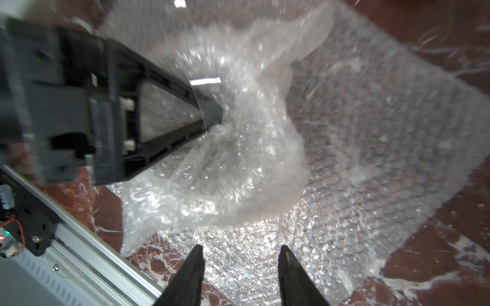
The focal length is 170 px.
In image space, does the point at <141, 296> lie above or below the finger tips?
below
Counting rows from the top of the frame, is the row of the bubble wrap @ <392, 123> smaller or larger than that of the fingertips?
smaller
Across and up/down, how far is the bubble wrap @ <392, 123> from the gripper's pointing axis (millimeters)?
right by 143 millimeters, then up by 39 millimeters
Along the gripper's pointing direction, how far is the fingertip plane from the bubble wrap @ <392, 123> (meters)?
around 0.10 meters
